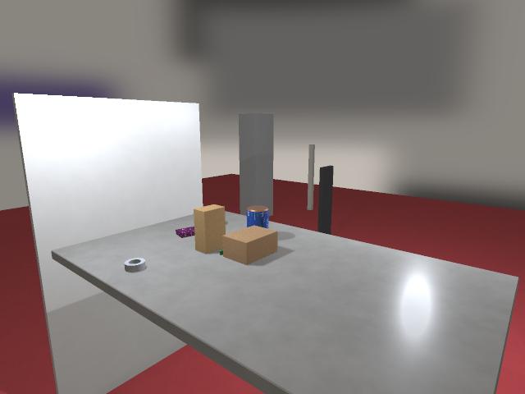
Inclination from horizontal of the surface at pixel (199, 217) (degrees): 90 deg
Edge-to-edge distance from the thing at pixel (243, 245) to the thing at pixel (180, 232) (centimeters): 21.4 centimetres
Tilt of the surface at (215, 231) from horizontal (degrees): 90 deg
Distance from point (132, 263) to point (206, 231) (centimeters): 22.1 centimetres
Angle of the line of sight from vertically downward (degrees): 78 deg
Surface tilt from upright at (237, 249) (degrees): 0 deg
